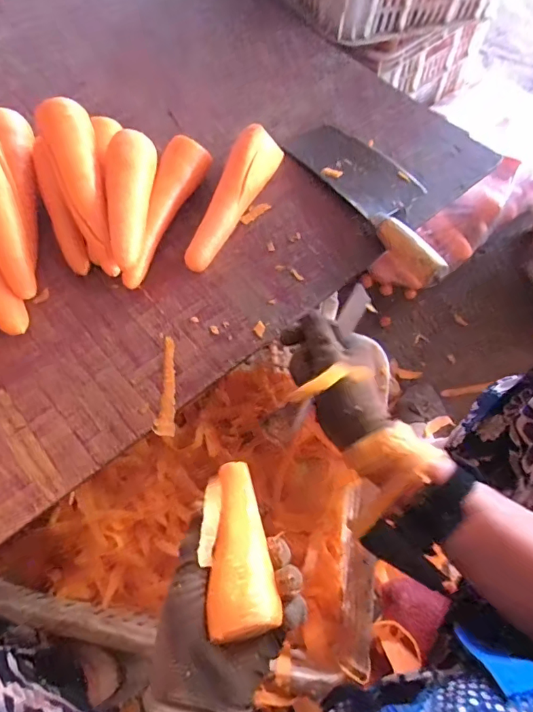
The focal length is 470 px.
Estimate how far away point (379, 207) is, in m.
0.522
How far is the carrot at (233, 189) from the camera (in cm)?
52.5
